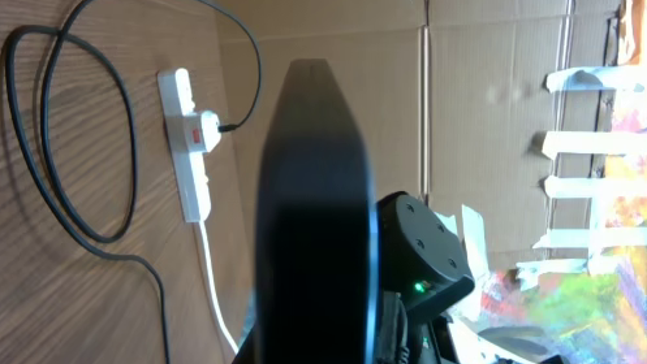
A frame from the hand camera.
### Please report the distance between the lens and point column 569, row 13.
Roughly 896 millimetres.

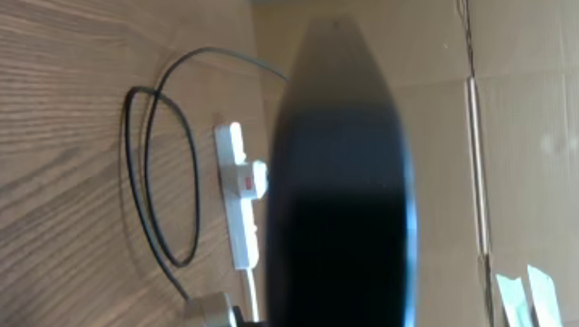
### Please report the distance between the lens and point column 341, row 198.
Roughly 54 millimetres.

